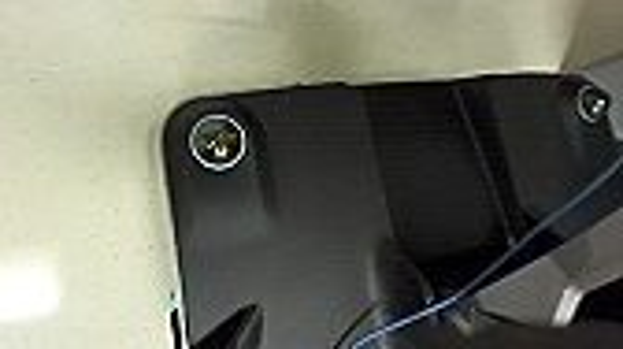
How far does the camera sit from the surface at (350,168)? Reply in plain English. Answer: Maybe 36.7 centimetres.
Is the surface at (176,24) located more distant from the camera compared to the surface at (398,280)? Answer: Yes
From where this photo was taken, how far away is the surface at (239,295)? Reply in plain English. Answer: 32.0 centimetres or so.
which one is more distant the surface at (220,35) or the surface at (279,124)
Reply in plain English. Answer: The surface at (220,35) is further away.
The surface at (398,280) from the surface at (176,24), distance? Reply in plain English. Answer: Approximately 57.5 centimetres.
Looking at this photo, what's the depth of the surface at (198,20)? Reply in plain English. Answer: Looks like 62.5 centimetres.
